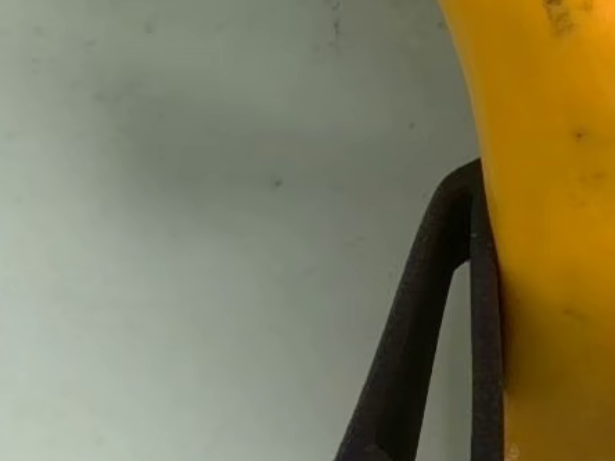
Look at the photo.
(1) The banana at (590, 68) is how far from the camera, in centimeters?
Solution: ~8.4 centimetres
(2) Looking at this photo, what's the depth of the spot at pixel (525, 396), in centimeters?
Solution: ~10.4 centimetres
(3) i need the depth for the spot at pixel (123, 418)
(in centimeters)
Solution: ~16.8 centimetres
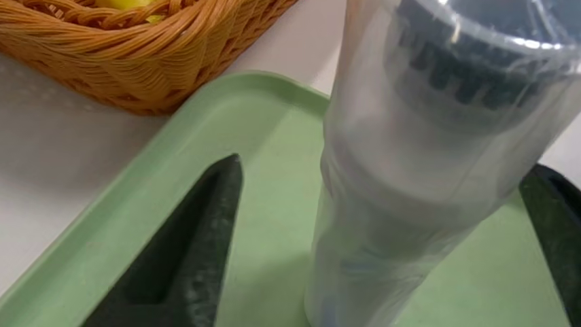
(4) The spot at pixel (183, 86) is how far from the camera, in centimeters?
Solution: ~21.6 centimetres
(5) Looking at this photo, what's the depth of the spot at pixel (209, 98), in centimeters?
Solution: ~23.0 centimetres
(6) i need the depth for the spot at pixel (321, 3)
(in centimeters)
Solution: ~29.3 centimetres
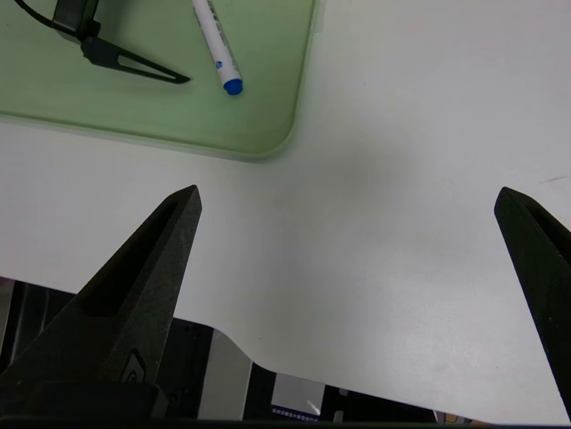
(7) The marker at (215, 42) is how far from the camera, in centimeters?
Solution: ~31.4 centimetres
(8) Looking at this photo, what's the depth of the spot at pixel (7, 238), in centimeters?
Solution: ~37.2 centimetres
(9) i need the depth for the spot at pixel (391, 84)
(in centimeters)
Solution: ~29.9 centimetres
